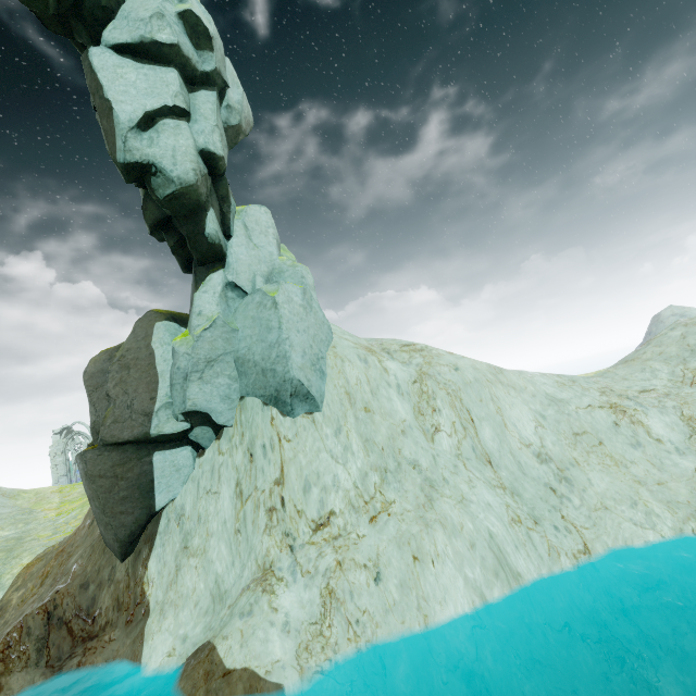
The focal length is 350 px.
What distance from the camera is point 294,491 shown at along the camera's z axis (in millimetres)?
14555

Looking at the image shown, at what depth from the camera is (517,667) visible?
1040cm

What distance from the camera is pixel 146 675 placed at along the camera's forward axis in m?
12.1

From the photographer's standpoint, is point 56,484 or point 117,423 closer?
point 117,423

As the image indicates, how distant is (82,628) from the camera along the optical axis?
1455 cm

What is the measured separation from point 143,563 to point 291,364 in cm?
1097

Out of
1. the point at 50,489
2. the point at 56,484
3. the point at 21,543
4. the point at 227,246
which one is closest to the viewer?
the point at 227,246

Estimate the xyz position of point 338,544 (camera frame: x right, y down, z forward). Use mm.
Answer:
(-348, 7395, 13109)

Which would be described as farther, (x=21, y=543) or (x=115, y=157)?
(x=21, y=543)

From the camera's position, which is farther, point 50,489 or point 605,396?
point 50,489

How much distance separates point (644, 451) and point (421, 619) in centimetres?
1202

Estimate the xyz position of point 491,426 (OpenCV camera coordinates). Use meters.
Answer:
(6.65, 3.67, 16.19)

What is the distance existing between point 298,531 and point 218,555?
370 cm

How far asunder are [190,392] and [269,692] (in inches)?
428

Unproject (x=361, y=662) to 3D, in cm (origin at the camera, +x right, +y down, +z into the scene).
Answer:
(41, 951, 1051)

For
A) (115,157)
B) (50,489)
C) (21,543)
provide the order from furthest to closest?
(50,489), (21,543), (115,157)

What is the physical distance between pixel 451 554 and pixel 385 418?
232 inches

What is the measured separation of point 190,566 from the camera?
47.6 ft

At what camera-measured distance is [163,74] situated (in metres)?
14.0

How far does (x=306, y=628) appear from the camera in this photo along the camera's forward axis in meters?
11.3

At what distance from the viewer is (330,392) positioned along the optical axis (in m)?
16.7

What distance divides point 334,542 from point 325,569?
962 millimetres

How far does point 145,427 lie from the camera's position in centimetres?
1587
